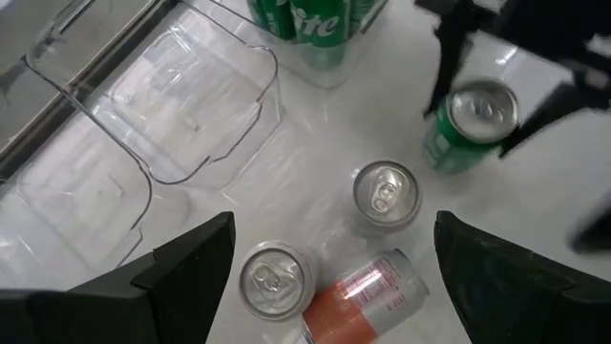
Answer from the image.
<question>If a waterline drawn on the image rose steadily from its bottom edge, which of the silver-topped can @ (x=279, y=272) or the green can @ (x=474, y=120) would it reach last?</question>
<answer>The green can.</answer>
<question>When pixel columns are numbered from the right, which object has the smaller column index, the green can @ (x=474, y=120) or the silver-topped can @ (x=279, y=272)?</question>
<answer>The green can.</answer>
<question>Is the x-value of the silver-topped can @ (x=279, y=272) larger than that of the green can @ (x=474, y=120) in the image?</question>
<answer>No.</answer>
